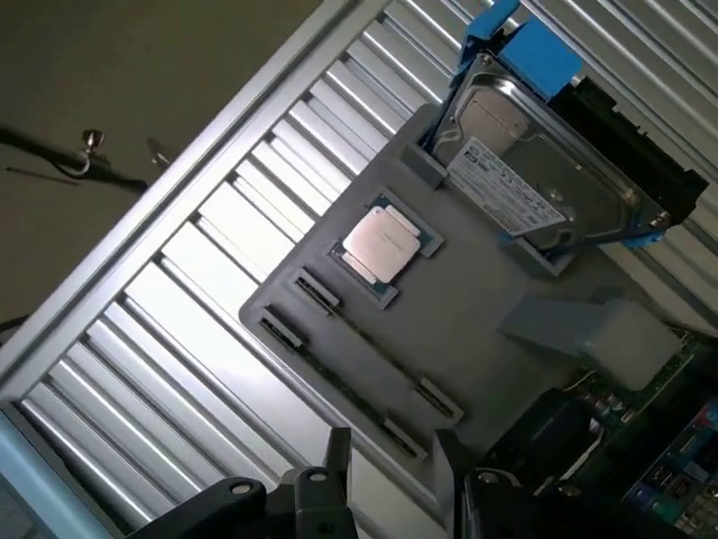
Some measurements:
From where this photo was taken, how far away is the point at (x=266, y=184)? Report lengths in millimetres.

322 millimetres

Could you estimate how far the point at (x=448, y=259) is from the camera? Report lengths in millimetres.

311 millimetres

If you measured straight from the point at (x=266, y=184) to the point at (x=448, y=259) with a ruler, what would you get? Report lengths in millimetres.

142 millimetres

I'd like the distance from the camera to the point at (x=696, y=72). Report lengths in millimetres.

324 millimetres

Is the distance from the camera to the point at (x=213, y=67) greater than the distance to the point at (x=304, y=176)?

yes

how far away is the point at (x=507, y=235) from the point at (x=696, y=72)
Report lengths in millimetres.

196 millimetres

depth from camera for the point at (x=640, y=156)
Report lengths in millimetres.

164 millimetres

